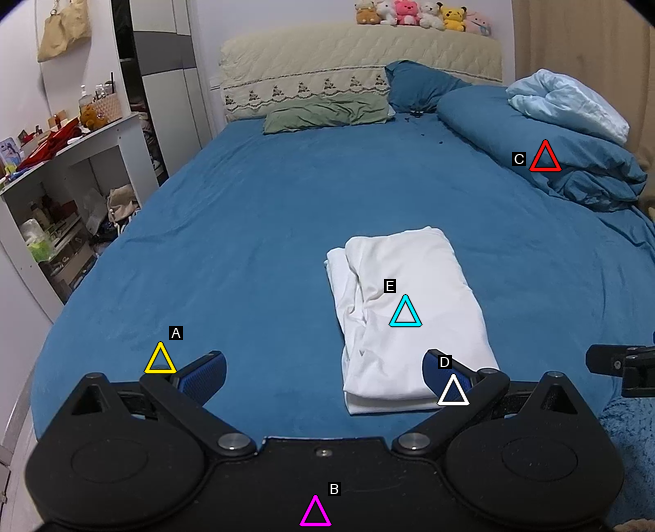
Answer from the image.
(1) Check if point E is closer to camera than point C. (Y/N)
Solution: Y
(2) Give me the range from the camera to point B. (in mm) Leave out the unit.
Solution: 42
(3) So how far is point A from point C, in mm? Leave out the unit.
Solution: 941
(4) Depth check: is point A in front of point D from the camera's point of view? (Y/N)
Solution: N
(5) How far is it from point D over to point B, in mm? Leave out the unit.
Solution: 85
